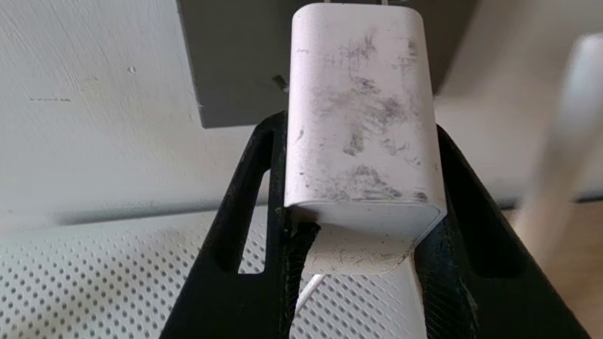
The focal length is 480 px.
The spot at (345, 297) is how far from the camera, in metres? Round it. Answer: Depth: 0.21 metres.
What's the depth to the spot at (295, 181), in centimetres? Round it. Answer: The depth is 9 centimetres.
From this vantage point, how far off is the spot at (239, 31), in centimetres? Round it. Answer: That's 14 centimetres.
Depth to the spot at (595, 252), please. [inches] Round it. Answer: The spot at (595, 252) sits about 11 inches away.
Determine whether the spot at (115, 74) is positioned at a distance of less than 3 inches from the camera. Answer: no
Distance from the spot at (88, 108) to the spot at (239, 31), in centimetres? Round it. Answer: About 7 centimetres, straight-line.
